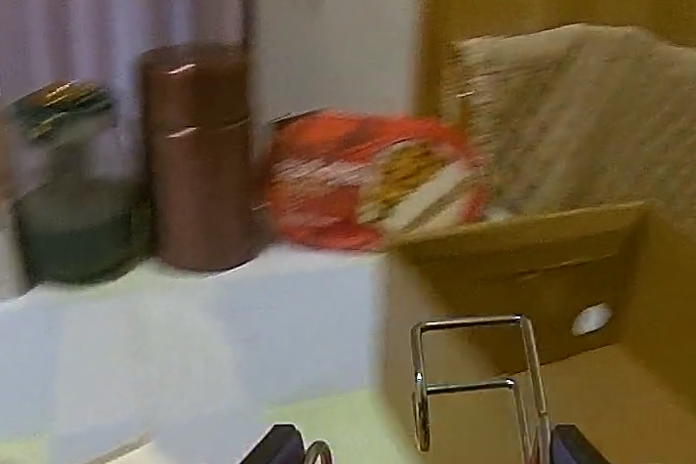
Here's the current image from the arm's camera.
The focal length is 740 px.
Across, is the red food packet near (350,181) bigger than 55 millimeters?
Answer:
yes
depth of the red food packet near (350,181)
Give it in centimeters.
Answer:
around 67.5 centimeters
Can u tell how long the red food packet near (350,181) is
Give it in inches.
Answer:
around 7.9 inches
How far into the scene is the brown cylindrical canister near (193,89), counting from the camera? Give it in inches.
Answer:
around 22.6 inches
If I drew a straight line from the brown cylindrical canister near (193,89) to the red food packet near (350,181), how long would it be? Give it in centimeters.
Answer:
around 17.2 centimeters
